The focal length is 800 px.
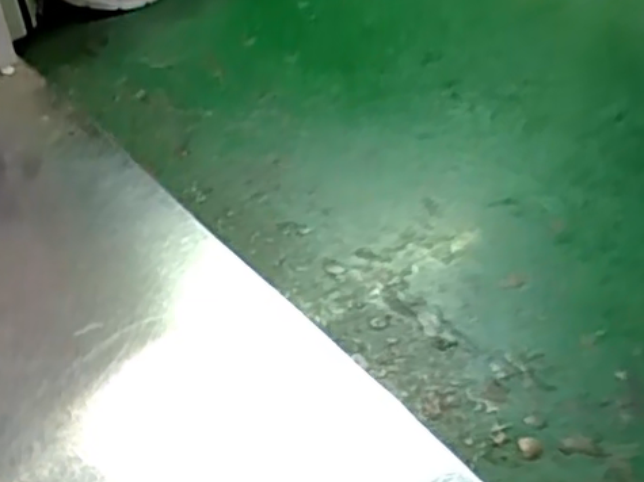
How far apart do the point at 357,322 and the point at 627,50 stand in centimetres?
40.1

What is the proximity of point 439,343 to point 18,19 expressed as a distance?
19.09 inches

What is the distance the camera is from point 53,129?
0.65 metres

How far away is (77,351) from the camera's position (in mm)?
471

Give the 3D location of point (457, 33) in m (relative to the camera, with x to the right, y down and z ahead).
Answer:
(0.115, -0.184, 0.807)

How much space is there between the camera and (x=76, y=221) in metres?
0.56

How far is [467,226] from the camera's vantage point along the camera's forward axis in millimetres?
596

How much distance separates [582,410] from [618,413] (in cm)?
1.9

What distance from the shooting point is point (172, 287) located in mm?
504

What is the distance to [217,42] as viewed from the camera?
775 millimetres

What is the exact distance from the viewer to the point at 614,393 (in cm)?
49.0

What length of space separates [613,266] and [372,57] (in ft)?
0.97

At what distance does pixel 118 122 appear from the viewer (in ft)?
2.33

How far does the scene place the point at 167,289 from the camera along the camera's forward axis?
50.2cm

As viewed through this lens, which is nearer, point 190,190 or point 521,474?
point 521,474

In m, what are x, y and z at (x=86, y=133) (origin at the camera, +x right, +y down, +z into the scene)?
(-0.190, -0.086, 0.640)

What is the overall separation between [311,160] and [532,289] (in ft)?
0.64

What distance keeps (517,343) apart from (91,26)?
51.2 cm

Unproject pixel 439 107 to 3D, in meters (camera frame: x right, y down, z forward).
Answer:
(0.089, -0.104, 0.704)
